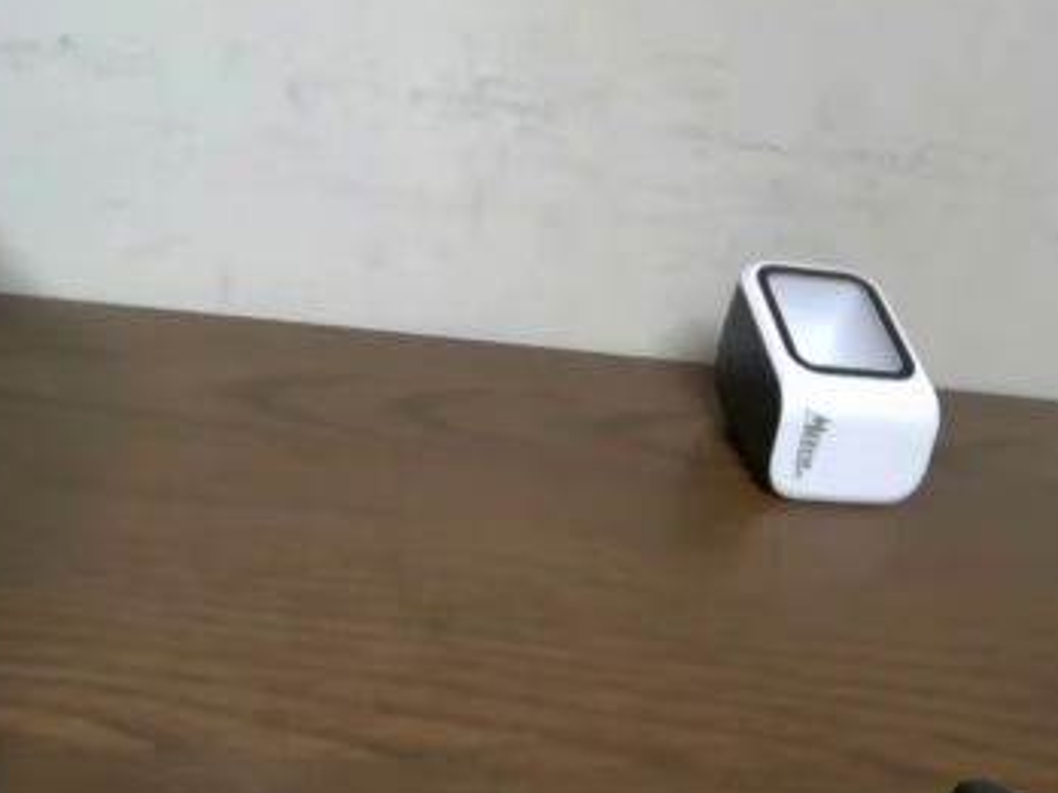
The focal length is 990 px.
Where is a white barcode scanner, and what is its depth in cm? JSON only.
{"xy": [828, 396], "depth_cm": 49.0}
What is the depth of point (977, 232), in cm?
60.7
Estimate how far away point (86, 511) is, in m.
0.418
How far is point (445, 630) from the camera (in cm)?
38.4
